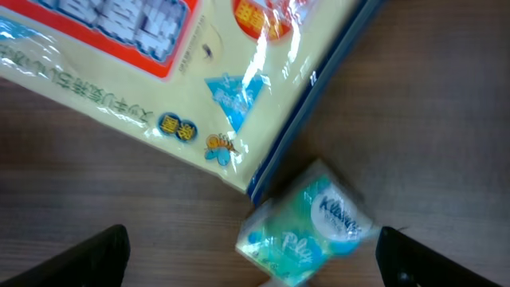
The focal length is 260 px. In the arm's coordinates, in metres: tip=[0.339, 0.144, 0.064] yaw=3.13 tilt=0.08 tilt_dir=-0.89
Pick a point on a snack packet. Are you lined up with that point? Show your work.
Snack packet: at (199, 74)
Going straight down, the gripper lands at: (258, 167)
Error right in the image ~ -0.029 m
Error up in the image ~ 0.052 m
Image right, in the arm's axes = (cos(yaw), sin(yaw)) = (cos(3.13), sin(3.13)) = (-1.000, 0.012)
Image up, in the arm's axes = (-sin(yaw), cos(yaw)) = (-0.012, -1.000)
Move = error right * image right + error up * image up = -0.029 * (-1.000, 0.012) + 0.052 * (-0.012, -1.000) = (0.028, -0.052) m
Target = tip + move = (0.339, 0.144) + (0.028, -0.052) = (0.367, 0.092) m
Length of the move = sqrt(0.028**2 + (-0.052)**2) = 0.059 m
Lined up (within 0.02 m)? 0.059 >= 0.02, so no
